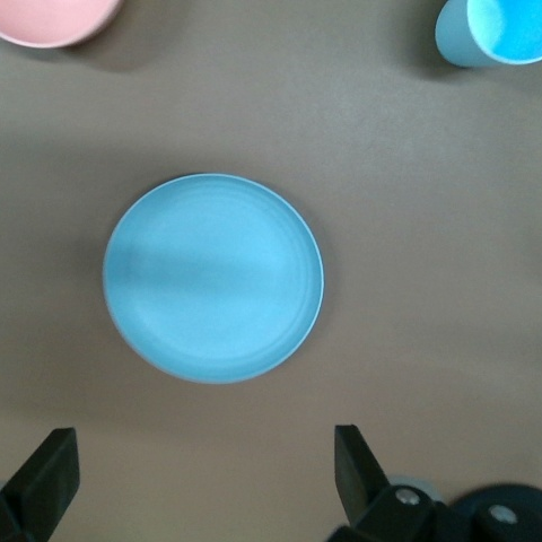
Question: which way from the pink bowl located at (32,23) are the jaws in the image, right or left?
1. right
2. left
Answer: 1. right

Question: The pink bowl located at (32,23) stays put; if you carried the blue plate located at (215,273) there, would you move it right or left across the image?
1. right
2. left
Answer: 2. left

Question: Judging by the image, which way, down or up, should the blue plate located at (215,273) go to reach the pink bowl located at (32,23)?
1. up
2. down
Answer: 1. up

